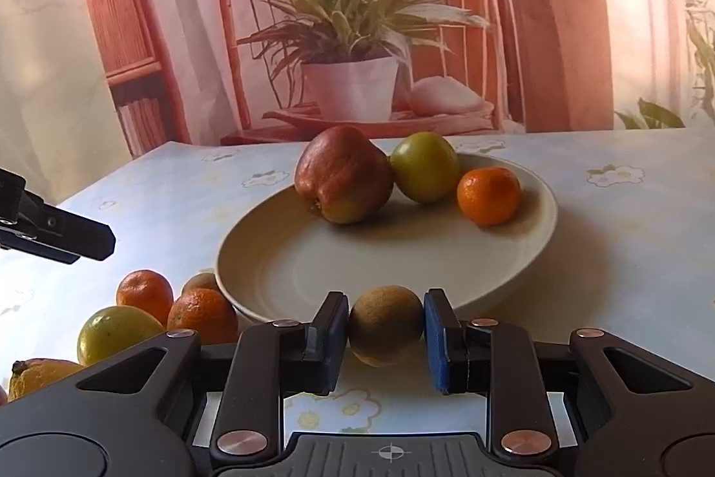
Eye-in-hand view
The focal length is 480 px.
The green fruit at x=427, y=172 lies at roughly 31.2 cm from the camera.
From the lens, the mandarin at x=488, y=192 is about 27.8 cm away.
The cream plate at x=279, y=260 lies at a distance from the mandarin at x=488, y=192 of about 13.3 cm.
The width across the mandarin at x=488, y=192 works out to 3.9 cm.
